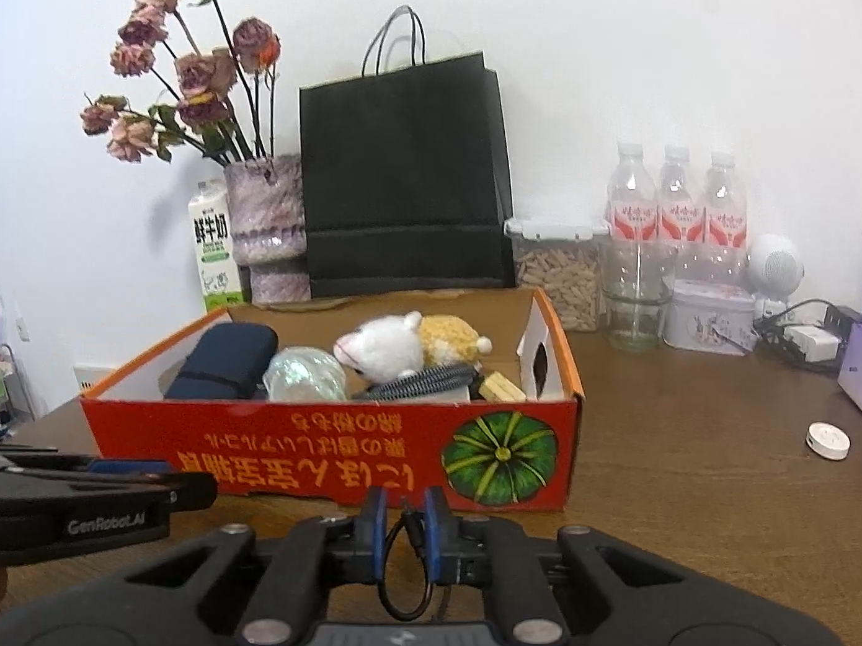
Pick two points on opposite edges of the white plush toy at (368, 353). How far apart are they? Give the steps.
Actual span ≈ 5.8 cm
Endpoints: (341, 363), (420, 337)
Span in the image = sqrt((420 - 341)^2 + (363 - 337)^2) = 83 px
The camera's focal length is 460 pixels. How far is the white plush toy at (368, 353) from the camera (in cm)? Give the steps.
Distance from the camera = focal length * actual span / span in the image = 460 * 5.8 / 83 = 32.1 cm
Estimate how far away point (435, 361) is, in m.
0.376
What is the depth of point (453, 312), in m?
0.424
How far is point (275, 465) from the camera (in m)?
0.256
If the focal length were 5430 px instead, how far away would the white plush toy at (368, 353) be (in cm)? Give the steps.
Distance from the camera = focal length * actual span / span in the image = 5430 * 5.8 / 83 = 379.4 cm
